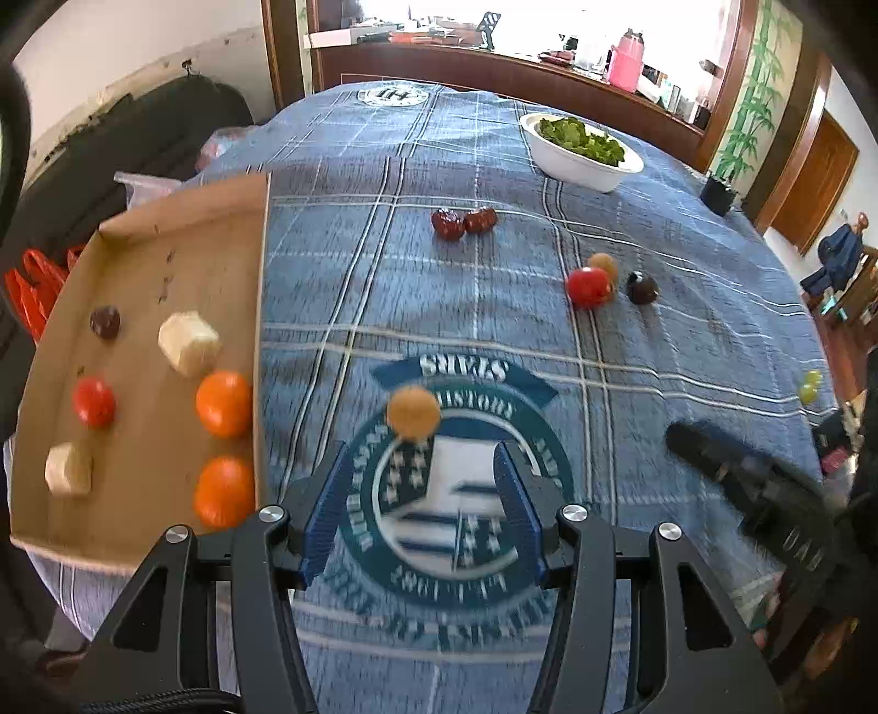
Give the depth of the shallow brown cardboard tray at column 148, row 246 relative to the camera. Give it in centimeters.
around 23.2 cm
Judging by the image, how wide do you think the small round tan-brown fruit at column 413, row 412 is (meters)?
around 0.025 m
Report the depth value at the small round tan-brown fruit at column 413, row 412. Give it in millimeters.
around 153 mm
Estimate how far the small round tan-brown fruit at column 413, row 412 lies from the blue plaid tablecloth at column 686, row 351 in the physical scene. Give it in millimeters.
around 215 mm
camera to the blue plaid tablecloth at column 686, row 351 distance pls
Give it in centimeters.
around 20.2 cm
